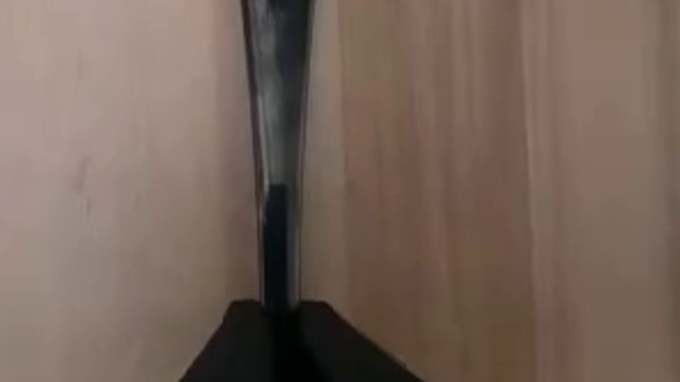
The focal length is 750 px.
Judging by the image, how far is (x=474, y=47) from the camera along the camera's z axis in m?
0.105

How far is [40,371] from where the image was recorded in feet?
0.314

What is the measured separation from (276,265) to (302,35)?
0.031 m

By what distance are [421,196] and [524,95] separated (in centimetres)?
2.0

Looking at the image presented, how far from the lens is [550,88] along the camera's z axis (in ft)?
0.350

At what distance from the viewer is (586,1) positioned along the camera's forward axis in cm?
10.8

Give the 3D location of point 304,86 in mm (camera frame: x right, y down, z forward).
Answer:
(-5, -14, 102)

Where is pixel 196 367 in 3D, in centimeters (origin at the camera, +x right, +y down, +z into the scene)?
(-1.6, 1.9, 8.0)

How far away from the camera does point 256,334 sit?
9.1 centimetres

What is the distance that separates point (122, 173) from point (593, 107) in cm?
6.4

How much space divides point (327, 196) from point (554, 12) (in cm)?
4.0

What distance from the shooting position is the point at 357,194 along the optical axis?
103 millimetres

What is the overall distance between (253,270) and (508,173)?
3.7 cm

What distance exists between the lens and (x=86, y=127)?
0.097 meters

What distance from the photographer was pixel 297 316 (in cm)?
9.8

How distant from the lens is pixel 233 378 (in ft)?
0.254

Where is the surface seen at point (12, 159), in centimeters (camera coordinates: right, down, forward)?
(-4.4, -0.4, 9.5)
